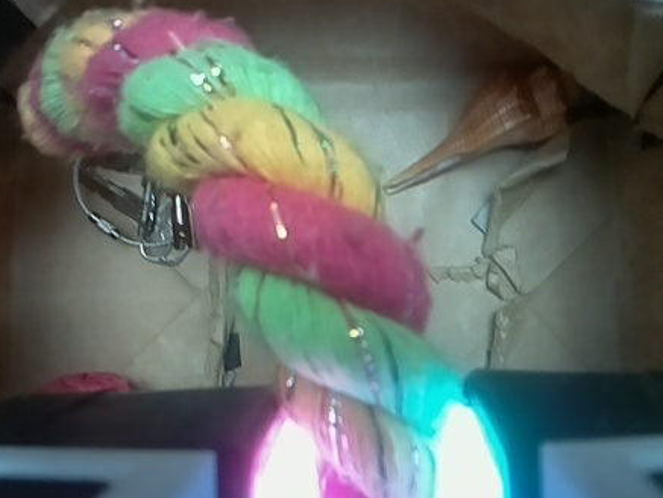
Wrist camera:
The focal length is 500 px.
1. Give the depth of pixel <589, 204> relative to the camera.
18.8 centimeters
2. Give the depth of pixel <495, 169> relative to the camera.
19.0 centimeters
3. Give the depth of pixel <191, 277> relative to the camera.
19.8 centimeters
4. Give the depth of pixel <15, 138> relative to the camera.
19.6 centimeters
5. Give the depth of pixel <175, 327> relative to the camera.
19.7 centimeters
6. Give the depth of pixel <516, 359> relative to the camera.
19.0 centimeters
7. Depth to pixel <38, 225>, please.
19.8 centimeters
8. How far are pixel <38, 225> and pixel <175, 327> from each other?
6.8 centimeters
